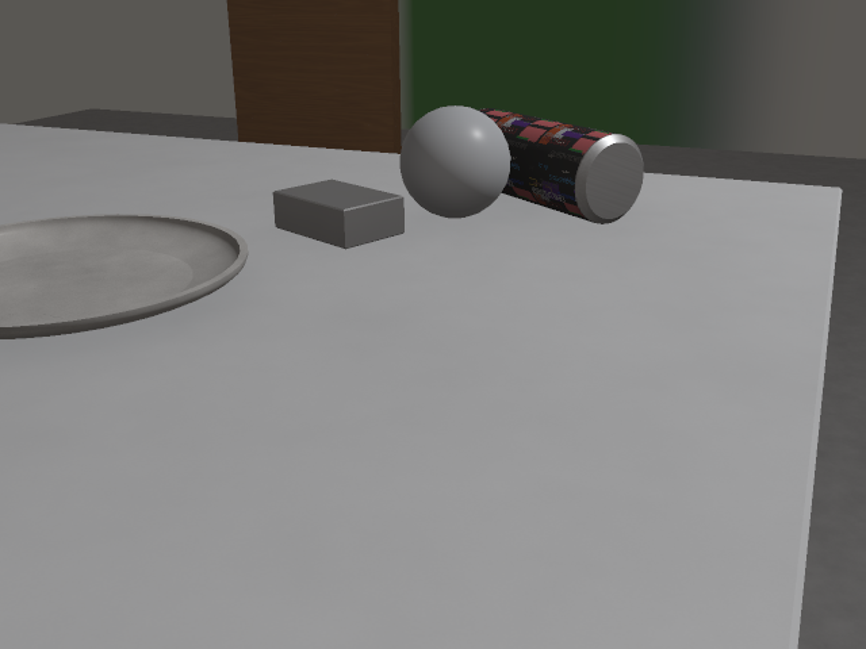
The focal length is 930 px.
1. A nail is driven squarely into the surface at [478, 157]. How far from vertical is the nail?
75°.
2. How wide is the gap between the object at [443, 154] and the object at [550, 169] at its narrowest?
0.6 cm.
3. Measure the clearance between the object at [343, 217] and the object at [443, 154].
1.6 cm.
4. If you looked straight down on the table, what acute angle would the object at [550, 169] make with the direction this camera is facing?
32°.
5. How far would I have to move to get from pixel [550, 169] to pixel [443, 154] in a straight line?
6.7 cm.
